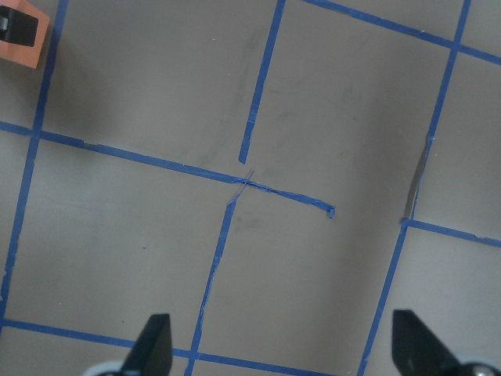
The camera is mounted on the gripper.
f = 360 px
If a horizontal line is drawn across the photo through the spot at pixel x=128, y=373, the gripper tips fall above it.
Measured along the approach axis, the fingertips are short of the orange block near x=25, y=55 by 24.1 centimeters.
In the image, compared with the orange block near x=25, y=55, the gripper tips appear lower.
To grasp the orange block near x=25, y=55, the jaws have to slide left.
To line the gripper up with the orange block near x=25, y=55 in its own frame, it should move 25.2 centimeters to the left and 17.2 centimeters up.
